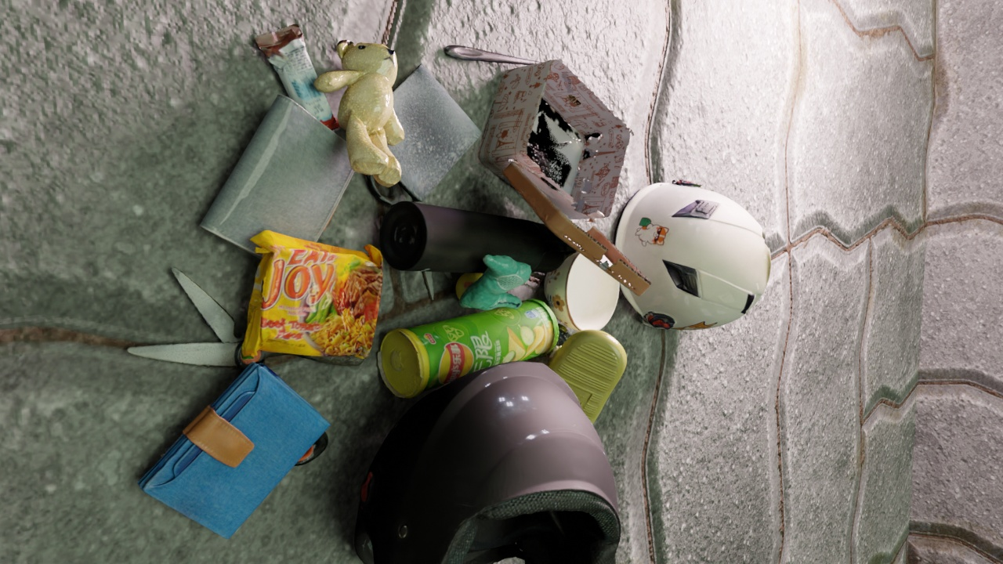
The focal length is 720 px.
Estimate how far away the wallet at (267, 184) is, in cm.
63.3
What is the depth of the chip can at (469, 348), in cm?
79.5
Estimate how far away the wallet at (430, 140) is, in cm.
73.2
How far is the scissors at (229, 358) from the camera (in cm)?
64.4
